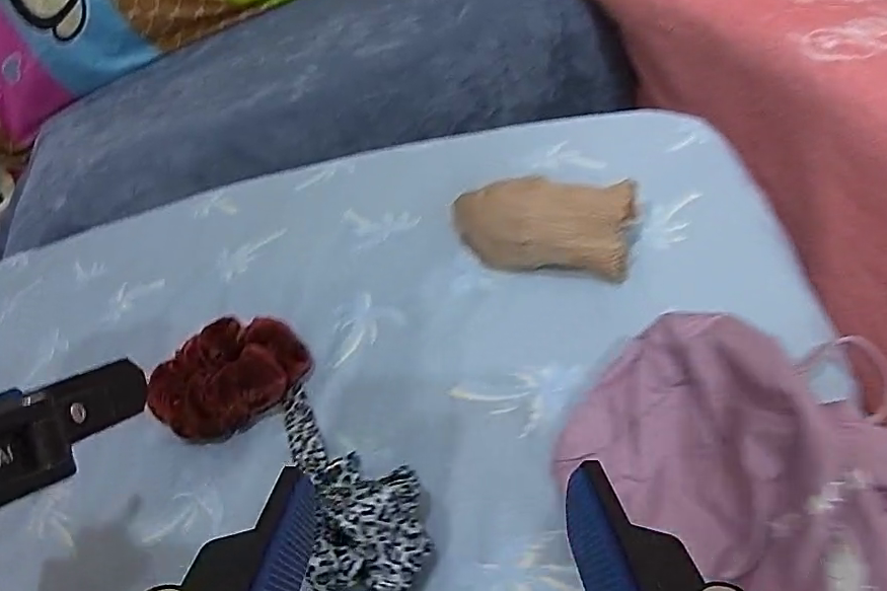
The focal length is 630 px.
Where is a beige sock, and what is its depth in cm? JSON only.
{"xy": [552, 226], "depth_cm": 29.5}
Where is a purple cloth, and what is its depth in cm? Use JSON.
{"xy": [749, 451], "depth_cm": 18.1}
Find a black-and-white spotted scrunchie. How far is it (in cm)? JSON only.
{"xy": [366, 531], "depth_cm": 21.9}
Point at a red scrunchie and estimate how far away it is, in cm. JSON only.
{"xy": [231, 374], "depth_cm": 28.4}
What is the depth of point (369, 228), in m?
0.376
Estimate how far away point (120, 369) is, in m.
0.178
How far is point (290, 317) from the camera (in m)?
0.338
